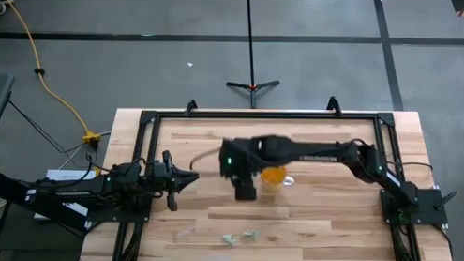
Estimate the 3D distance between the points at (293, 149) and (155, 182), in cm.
40.0
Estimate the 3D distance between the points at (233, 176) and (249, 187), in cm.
6.6
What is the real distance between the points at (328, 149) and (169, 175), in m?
0.475
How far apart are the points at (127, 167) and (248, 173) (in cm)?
32.4
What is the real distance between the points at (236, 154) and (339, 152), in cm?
25.1
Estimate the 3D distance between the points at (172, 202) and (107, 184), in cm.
19.5
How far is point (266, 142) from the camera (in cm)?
73.6
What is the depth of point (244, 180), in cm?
86.7
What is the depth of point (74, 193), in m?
0.855
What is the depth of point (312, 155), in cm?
71.5
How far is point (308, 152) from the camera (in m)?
0.716
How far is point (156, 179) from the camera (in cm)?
81.8
